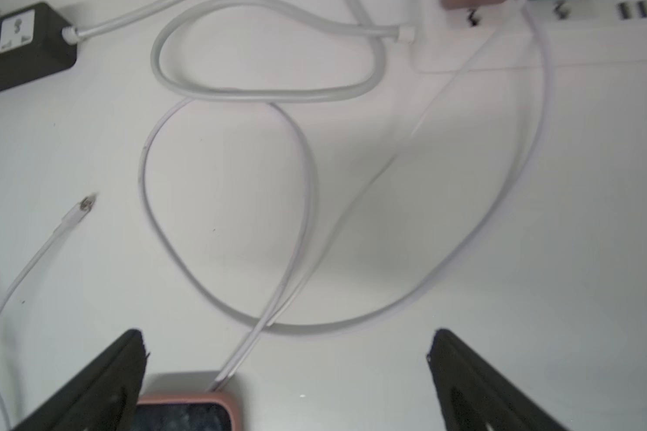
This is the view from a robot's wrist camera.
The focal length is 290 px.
**What side-to-side motion aligns the claw with the pink case at (186, 399) in cm? Answer in JSON. Use signs: + is right.**
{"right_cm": -5.9}

**Please estimate the fingertips' distance from the white strip at (598, 32). (Unit: cm) Answer in JSON.**
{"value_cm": 25.0}

**Distance the end effector must still advance to come level with the pink case at (186, 399) in cm? Answer in JSON.**
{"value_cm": 3.7}

**Find the gripper-frame vertical offset from the pointing axis to the pink case at (186, 399). (Unit: cm) Answer in JSON. Positive means up.**
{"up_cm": -9.9}

